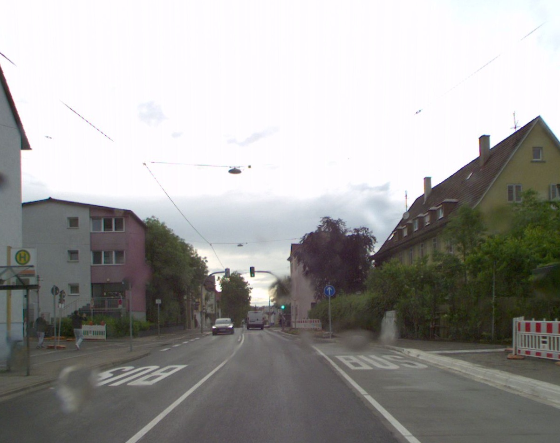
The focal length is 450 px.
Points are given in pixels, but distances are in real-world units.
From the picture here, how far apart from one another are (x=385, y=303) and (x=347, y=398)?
16.9 meters

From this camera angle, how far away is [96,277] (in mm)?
36344

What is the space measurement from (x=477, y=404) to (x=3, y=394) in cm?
849

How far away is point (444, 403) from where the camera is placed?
7.00 m

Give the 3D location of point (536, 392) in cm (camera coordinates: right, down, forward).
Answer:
(457, 300, 770)

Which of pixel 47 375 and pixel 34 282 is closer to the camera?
pixel 47 375

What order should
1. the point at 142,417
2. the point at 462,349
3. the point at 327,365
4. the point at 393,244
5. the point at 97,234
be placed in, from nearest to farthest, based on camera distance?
the point at 142,417
the point at 327,365
the point at 462,349
the point at 97,234
the point at 393,244

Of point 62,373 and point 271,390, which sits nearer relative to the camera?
point 271,390

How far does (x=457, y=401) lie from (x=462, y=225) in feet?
62.8

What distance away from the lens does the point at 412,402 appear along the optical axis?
7.10 metres

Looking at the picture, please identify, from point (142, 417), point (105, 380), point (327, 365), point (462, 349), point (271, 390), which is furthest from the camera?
point (462, 349)

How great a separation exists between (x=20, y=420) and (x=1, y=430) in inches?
25.5

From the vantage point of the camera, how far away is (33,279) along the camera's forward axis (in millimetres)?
12626

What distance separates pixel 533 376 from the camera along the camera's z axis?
8.63 metres

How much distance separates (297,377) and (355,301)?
18711mm

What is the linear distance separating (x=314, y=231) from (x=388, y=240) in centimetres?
885

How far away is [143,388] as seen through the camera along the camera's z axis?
9002 millimetres

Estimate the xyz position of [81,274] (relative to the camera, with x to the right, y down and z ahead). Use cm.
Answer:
(-1600, 430, 3611)

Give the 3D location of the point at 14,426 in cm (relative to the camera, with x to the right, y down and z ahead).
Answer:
(-370, 279, 582)

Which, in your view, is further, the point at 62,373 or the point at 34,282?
the point at 34,282

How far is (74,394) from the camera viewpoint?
849 cm

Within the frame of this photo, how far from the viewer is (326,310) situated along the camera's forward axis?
39.3m

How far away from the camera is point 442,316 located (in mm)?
19308
